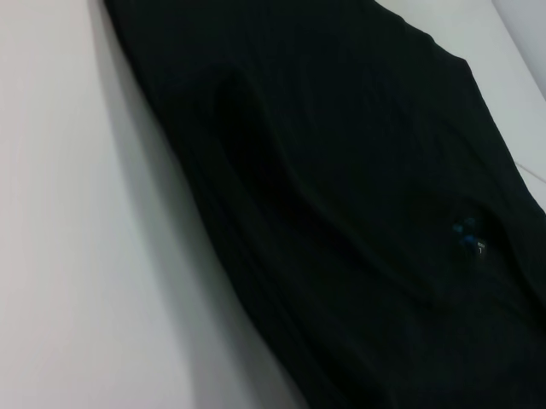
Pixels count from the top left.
lens-to-point column 107, row 258 distance - 18.5 cm
point column 136, row 325 depth from viewpoint - 18.1 cm
point column 79, row 100 camera distance - 21.2 cm
point column 95, row 324 depth value - 17.1 cm
point column 55, row 161 depth estimate - 19.0 cm
camera-to-point column 84, row 351 distance - 16.4 cm
